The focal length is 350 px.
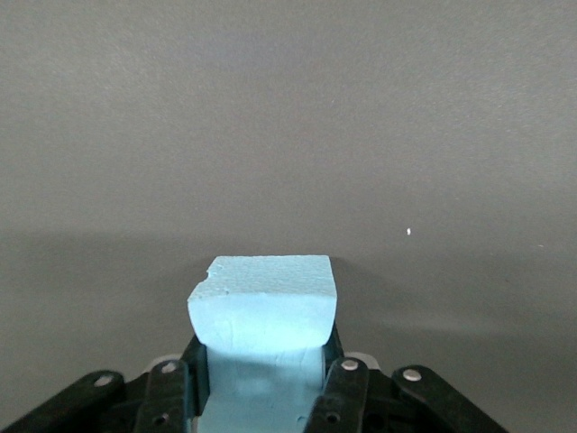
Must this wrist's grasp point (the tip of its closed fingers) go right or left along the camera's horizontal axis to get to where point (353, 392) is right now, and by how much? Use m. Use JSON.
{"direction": "right", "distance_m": 0.028}

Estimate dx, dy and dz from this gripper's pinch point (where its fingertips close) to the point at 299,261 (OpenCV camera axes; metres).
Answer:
(0.015, -0.041, 0.019)

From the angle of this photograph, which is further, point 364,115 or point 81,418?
point 364,115

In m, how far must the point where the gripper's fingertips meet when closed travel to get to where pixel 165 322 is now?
0.076

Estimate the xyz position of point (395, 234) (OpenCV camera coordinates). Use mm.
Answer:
(57, 8, 192)

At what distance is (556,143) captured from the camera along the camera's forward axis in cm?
18.2

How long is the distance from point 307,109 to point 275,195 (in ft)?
0.160

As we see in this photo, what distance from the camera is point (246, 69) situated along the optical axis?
0.603 feet

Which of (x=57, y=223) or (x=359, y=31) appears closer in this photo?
(x=359, y=31)

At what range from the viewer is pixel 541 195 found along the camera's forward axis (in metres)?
0.185

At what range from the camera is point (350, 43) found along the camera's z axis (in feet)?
0.590

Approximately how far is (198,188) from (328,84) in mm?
90

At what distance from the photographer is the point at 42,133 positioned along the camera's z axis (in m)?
0.193

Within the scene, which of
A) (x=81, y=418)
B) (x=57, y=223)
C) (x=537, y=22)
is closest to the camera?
(x=81, y=418)

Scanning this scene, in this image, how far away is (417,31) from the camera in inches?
6.99

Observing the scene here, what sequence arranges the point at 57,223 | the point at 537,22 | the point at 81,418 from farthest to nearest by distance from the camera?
the point at 57,223
the point at 537,22
the point at 81,418

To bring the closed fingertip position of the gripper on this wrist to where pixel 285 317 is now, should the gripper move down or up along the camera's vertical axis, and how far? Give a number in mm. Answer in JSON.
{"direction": "up", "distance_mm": 26}

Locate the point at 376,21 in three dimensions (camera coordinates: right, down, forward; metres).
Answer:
(0.044, -0.102, 0.178)

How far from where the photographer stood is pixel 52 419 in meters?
0.092

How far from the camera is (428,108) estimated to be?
18.3 centimetres

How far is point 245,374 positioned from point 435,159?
0.463 feet

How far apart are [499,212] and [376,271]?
73mm

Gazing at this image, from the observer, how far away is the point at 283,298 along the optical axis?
13.0 centimetres

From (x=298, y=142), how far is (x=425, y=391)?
0.430ft

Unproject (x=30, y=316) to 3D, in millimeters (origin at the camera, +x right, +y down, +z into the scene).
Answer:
(-157, 58, 209)

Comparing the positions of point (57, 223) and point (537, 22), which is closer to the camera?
point (537, 22)

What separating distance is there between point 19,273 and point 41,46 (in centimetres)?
12.9
